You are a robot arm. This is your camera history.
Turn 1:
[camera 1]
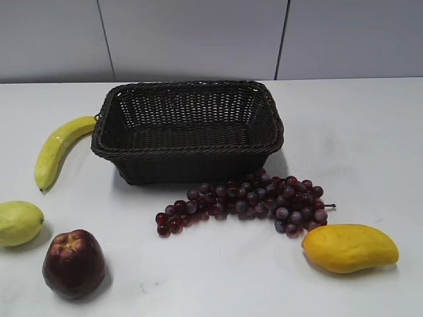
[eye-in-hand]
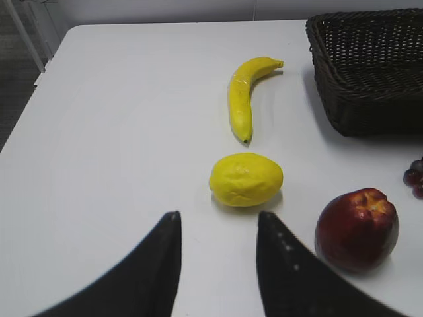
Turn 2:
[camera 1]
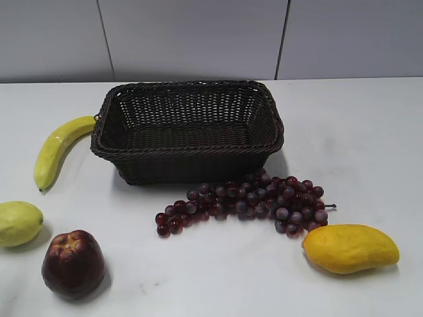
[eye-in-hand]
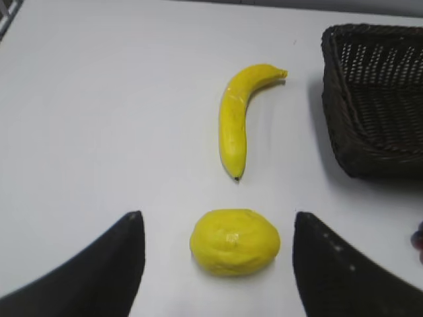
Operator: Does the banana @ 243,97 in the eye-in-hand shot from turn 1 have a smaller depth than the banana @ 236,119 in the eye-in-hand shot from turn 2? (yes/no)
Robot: No
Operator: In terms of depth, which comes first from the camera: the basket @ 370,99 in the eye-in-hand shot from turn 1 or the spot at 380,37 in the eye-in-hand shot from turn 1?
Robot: The basket @ 370,99 in the eye-in-hand shot from turn 1
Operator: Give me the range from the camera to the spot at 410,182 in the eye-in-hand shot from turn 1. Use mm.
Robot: About 396 millimetres
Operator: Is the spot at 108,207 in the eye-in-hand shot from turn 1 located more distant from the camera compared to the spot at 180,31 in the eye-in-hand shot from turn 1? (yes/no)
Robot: No
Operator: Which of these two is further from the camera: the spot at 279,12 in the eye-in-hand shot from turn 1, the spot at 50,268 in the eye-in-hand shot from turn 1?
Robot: The spot at 279,12 in the eye-in-hand shot from turn 1
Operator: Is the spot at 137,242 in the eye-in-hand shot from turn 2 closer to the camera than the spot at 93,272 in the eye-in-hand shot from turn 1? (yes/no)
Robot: Yes
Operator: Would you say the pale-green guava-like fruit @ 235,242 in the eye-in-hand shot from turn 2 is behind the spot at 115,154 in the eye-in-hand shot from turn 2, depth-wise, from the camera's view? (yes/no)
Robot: No
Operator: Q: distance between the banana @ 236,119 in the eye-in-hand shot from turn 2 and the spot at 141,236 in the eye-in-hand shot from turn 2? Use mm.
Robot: About 284 millimetres
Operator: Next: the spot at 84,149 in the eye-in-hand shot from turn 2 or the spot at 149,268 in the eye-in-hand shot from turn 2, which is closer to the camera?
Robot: The spot at 149,268 in the eye-in-hand shot from turn 2
